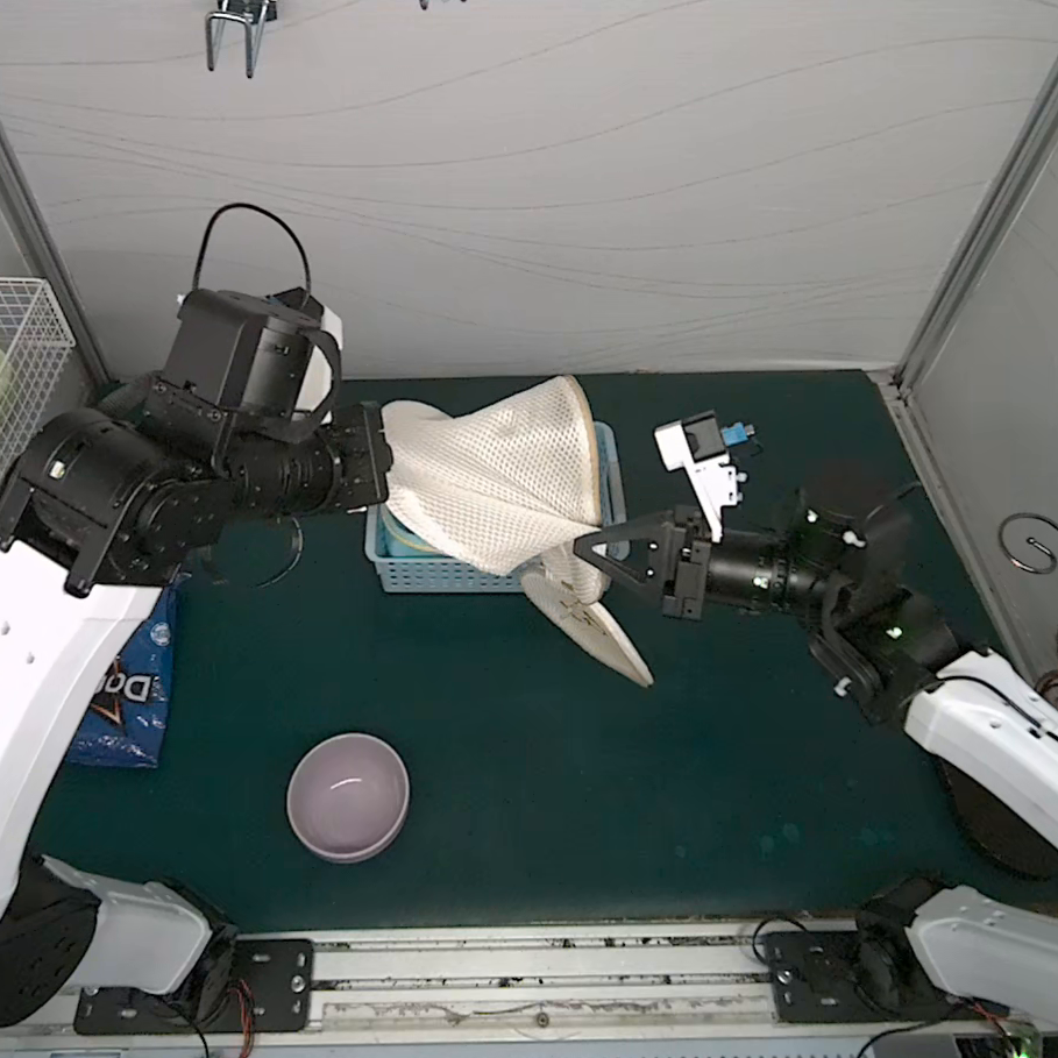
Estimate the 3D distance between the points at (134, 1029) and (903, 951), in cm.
63.5
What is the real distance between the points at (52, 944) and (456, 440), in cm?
39.9
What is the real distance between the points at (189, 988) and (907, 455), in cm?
103.2
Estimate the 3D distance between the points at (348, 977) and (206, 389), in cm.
60.8
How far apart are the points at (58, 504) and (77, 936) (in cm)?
23.9
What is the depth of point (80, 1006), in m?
0.738
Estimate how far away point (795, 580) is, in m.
0.608
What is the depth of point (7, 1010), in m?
0.413
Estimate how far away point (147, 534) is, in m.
0.381
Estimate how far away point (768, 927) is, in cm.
77.1
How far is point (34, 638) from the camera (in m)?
0.380
